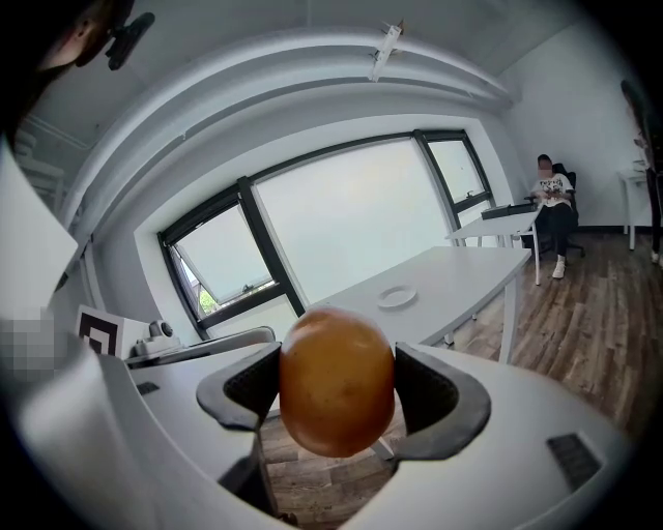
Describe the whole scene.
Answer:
A gripper with dark jaws holds a round orange-brown object in a white room with large windows. Behind it is a white table with a white ring-shaped or plate-like item on it. On the right, a person sits on a chair by another white table, and the floor looks like wood.
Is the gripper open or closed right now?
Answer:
Partly open, closed around an object
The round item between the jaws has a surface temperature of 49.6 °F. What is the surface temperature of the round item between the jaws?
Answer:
Its surface temperature is 49.6 °F.
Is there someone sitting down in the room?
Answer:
Yes, on the right
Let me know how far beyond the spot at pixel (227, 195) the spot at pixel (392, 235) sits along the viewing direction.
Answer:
Looks like 27.4 centimeters.
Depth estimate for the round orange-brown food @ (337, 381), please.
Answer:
7.0 centimeters from the camera.
